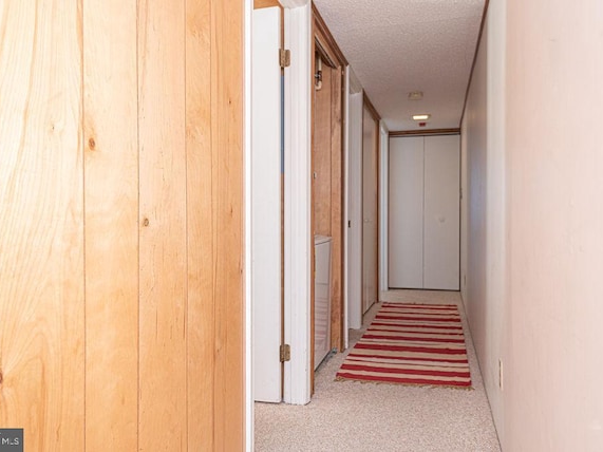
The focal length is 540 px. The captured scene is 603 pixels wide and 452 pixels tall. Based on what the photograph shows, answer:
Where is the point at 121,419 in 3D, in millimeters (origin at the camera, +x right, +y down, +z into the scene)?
(-368, 397, 1089)

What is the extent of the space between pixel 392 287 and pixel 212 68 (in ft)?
19.6

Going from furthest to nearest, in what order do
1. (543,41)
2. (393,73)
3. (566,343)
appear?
1. (393,73)
2. (543,41)
3. (566,343)

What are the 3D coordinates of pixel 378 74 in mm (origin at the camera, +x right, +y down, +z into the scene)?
(600, -1182, 4196)

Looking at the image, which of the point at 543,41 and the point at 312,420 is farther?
the point at 312,420

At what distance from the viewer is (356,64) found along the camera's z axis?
3933mm

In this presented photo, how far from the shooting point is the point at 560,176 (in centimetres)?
122

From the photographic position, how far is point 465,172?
5323 mm

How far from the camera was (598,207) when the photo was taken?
3.12 ft

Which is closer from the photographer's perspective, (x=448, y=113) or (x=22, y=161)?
(x=22, y=161)

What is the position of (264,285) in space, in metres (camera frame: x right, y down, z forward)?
(-0.19, 0.30, 2.73)

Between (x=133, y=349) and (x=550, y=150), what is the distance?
1074mm

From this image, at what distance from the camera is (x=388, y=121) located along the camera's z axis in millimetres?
6469

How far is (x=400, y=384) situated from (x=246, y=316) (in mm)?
1611

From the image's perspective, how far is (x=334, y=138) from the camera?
360 cm

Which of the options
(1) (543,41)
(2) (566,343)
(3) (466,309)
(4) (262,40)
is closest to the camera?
(2) (566,343)

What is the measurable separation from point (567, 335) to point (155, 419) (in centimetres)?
92

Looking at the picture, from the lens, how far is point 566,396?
116 centimetres

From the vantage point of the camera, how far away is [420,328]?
460 centimetres

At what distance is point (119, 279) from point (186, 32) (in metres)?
0.66

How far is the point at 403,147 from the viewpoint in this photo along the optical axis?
7153mm

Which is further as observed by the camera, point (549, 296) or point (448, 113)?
point (448, 113)

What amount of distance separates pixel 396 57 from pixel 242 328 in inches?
103
